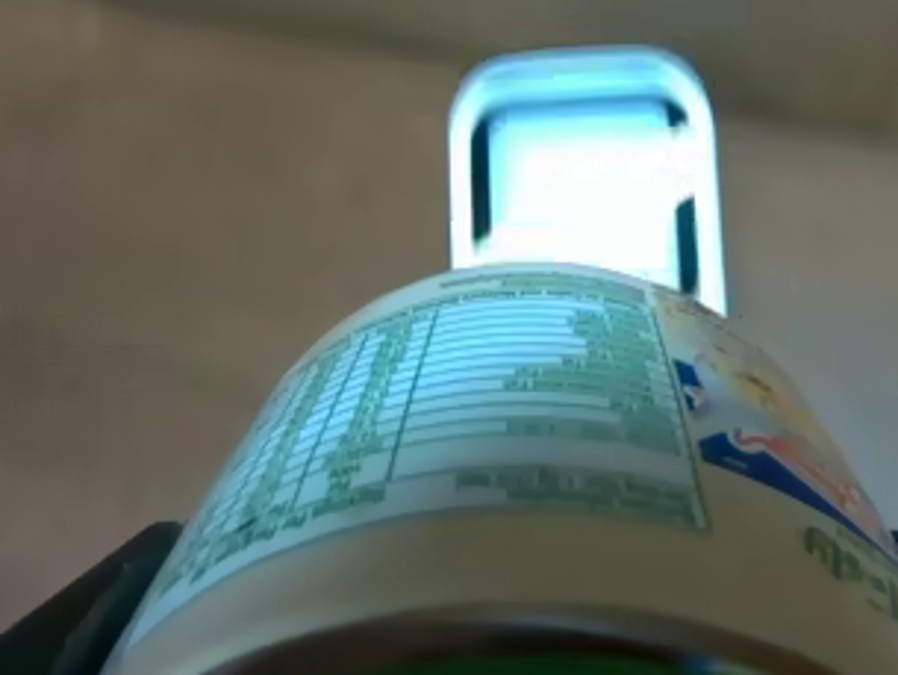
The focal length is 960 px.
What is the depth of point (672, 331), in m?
0.09
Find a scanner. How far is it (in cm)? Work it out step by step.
Pixel: (584, 160)
Endpoints: (449, 179), (716, 179)
Apparent size = 716 − 449 = 267 px
Physical size ≈ 8.8 cm
Distance = focal length × physical size ÷ apparent size = 960 × 8.8 ÷ 267 = 31.6 cm
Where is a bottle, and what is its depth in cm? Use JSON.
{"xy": [528, 473], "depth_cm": 6.9}
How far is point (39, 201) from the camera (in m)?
0.43
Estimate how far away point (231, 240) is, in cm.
41.1
